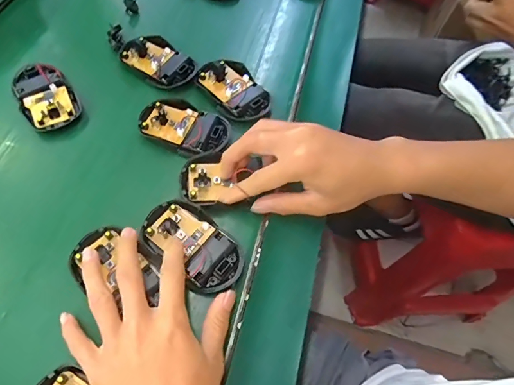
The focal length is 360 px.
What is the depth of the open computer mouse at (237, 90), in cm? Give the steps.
Endpoints: (208, 62), (260, 118)
Real size ≈ 8.5 cm
Size in pixels = √((260 − 208)² + (118 − 62)²) = 76 px
Depth = focal length × real size ÷ size in pixels = 360 × 8.5 ÷ 76 = 40.3 cm
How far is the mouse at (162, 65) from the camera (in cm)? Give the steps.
Endpoints: (129, 40), (187, 82)
Real size ≈ 8.4 cm
Size in pixels = √((187 − 129)² + (82 − 40)²) = 72 px
Depth = focal length × real size ÷ size in pixels = 360 × 8.4 ÷ 72 = 42.0 cm
